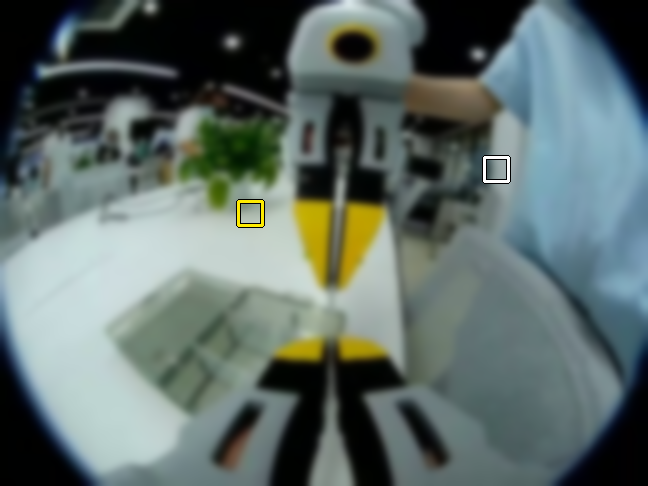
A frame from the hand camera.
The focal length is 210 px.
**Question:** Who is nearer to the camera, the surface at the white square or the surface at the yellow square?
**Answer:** The surface at the yellow square, by the look of it.

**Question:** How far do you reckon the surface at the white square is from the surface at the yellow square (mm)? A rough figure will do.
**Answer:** roughly 2579 millimeters

